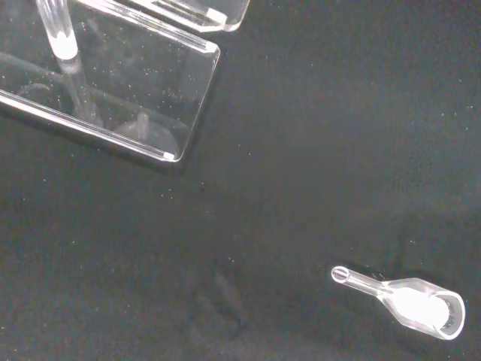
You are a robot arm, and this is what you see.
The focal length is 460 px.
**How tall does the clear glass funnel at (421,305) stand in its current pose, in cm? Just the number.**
2.4

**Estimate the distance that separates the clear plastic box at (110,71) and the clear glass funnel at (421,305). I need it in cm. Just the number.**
27.8

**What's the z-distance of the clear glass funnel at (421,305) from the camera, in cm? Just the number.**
33.3

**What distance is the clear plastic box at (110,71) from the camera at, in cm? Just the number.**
32.6

